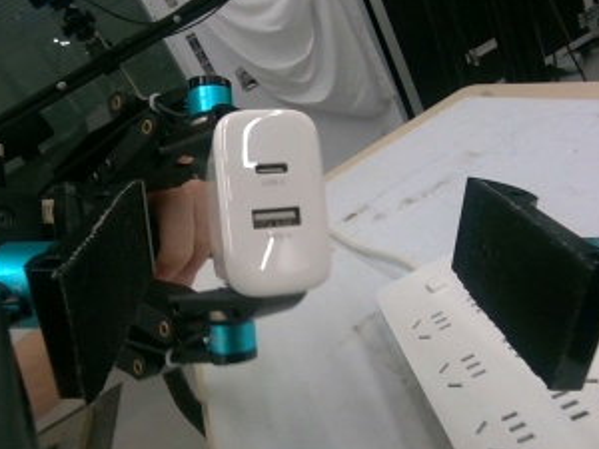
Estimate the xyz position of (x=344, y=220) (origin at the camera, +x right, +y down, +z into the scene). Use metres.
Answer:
(0.053, -0.005, 0.531)

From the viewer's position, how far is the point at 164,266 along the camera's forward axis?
7.74 inches

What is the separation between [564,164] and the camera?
0.419 metres

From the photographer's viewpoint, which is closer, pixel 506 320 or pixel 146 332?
pixel 506 320

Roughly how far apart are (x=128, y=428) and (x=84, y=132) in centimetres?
163.7

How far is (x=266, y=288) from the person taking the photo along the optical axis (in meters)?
0.107

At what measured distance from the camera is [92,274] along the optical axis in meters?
0.073

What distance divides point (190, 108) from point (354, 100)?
190.1 cm

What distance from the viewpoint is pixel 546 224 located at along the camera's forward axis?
8.4cm

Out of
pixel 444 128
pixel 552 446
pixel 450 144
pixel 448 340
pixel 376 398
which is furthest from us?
pixel 444 128

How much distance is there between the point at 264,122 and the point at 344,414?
0.241m

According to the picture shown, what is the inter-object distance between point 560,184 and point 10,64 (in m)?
2.479

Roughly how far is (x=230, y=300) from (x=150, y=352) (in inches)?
1.91

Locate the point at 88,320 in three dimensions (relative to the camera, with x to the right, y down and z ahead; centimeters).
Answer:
(-3.6, 1.6, 7.1)

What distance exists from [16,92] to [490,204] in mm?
2595

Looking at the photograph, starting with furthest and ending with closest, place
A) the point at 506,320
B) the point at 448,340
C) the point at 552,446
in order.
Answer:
1. the point at 448,340
2. the point at 552,446
3. the point at 506,320

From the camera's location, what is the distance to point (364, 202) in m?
0.548

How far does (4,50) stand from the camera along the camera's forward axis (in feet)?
6.675

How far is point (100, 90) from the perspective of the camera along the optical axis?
49.75 inches

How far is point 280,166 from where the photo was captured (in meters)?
0.112

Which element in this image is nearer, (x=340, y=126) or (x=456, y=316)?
(x=456, y=316)

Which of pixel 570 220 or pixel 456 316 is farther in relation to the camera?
pixel 570 220

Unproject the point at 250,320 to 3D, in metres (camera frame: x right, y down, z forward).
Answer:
(-0.015, 0.029, 0.132)
